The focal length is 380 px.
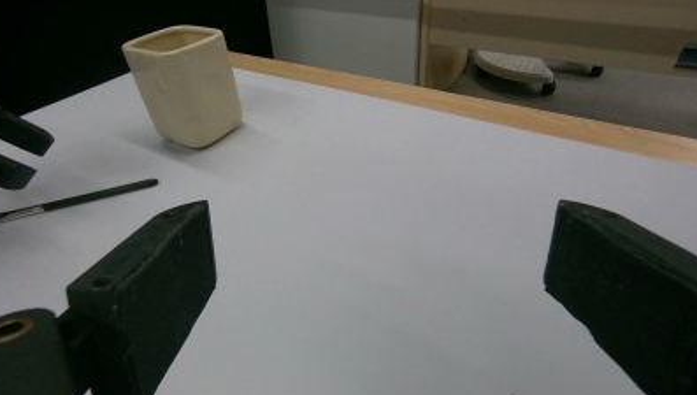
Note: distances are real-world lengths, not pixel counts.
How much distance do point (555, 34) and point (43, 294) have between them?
147.0 centimetres

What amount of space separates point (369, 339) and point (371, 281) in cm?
4.4

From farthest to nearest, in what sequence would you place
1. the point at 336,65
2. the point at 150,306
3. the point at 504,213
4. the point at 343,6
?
the point at 336,65
the point at 343,6
the point at 504,213
the point at 150,306

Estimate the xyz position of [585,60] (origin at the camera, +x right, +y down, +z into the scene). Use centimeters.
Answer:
(78.4, -45.3, 125.3)

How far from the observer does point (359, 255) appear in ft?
0.933

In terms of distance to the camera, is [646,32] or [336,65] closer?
[646,32]

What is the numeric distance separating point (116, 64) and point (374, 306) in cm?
109.4

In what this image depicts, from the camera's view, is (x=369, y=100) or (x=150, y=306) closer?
(x=150, y=306)

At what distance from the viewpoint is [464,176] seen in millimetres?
351

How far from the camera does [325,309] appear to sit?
25.0 cm

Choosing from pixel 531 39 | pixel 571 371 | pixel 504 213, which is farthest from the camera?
pixel 531 39

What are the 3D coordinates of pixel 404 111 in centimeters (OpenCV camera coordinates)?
(6.7, -10.2, 45.4)

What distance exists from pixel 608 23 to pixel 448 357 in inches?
53.07

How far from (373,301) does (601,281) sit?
18.5 cm

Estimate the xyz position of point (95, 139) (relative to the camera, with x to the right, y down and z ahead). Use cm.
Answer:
(-30.2, -6.9, 44.9)

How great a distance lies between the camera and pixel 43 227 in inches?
12.98

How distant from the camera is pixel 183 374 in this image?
22.1cm

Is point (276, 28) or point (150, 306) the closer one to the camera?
point (150, 306)

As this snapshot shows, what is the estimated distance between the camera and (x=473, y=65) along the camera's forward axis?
2055 millimetres

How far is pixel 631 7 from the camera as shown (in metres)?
1.107

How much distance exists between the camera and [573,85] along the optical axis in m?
1.827

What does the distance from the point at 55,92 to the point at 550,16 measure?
4.755 feet

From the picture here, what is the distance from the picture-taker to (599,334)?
0.264ft
